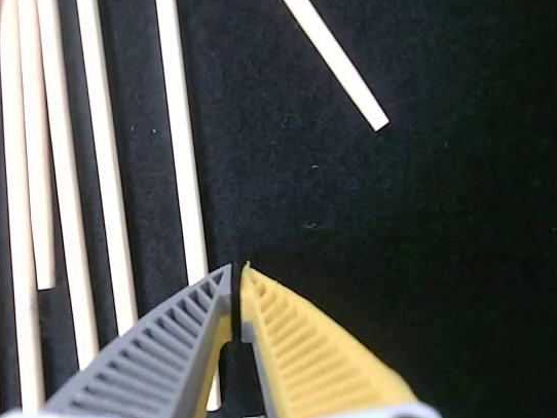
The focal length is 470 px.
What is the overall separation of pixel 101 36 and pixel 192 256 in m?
0.075

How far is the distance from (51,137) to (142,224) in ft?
0.130

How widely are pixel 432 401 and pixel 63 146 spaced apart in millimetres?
134

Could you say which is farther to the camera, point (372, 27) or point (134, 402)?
point (372, 27)

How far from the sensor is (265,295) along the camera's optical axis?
0.379 feet

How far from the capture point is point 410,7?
5.59 inches

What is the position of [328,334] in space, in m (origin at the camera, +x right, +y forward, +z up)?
(0.010, 0.100, -0.026)

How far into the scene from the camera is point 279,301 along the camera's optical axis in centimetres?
11.3

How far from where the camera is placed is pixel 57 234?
0.145m

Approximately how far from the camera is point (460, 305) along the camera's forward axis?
139mm

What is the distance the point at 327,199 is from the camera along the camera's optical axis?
0.141m

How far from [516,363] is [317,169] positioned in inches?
3.12

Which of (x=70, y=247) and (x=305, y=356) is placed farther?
(x=70, y=247)

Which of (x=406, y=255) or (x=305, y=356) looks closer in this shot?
(x=305, y=356)

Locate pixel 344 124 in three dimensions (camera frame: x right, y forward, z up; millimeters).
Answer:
(20, 142, 25)

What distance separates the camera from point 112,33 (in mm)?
145

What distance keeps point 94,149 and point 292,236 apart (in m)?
0.068

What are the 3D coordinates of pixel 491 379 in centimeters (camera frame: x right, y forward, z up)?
(6.1, 13.7, -4.9)

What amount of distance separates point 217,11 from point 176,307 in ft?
0.301

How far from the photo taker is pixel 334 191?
141 mm

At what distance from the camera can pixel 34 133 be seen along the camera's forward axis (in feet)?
0.473
